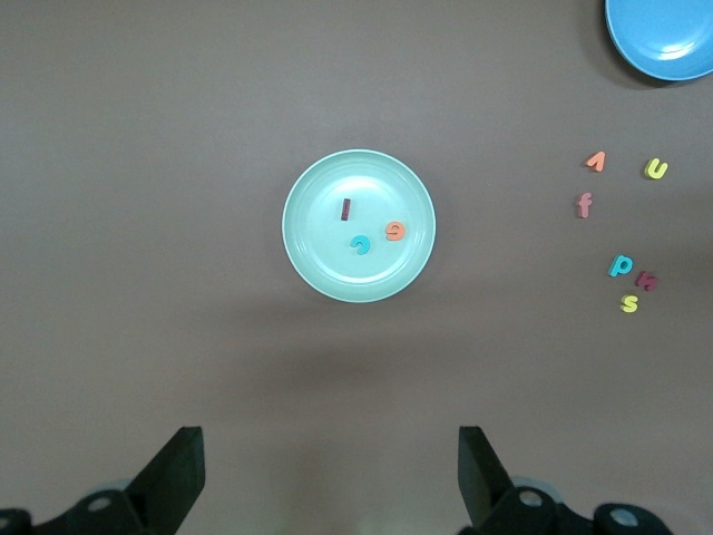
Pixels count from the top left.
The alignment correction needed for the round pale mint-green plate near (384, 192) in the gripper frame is 4 centimeters to the right and 13 centimeters up.
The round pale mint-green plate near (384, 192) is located 44 centimeters from the end effector's fingertips.
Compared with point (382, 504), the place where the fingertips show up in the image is higher.
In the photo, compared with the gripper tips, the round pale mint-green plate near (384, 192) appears higher.
